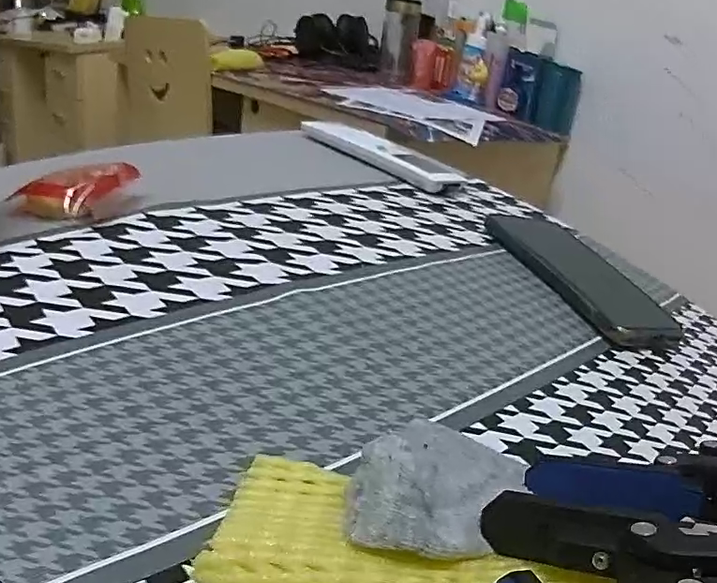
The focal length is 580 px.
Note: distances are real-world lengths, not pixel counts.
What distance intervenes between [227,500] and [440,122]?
0.750 meters

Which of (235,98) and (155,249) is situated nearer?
(155,249)

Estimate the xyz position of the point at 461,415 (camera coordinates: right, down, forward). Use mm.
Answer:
(43, 50, 232)

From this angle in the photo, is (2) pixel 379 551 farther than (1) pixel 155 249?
No

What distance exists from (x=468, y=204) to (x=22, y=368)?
0.389 m

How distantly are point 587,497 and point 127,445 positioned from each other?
153mm

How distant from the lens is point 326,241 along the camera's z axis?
36.1cm

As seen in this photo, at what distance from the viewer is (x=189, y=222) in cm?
35.2

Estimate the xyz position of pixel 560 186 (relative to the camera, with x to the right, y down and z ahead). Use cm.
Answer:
(43.7, -23.7, 118.6)

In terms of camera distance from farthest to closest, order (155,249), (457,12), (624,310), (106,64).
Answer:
(106,64)
(457,12)
(624,310)
(155,249)

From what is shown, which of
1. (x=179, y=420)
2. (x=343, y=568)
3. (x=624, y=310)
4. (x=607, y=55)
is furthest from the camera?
(x=607, y=55)

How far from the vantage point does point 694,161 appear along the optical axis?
3.143 feet

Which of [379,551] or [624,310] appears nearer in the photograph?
[379,551]

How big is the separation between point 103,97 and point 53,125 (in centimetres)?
34.5

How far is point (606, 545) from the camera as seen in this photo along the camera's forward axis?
0.123m

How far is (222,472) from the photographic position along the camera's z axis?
0.179 m

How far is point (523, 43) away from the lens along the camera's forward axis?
1.134 meters

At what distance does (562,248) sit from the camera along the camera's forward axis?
1.347 ft

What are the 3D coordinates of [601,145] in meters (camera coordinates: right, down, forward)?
(0.503, -0.314, 1.094)

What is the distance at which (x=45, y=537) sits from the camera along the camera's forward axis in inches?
5.49

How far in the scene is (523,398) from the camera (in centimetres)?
25.4

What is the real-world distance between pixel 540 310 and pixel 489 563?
22.2 cm

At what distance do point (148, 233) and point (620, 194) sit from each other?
102.1 centimetres
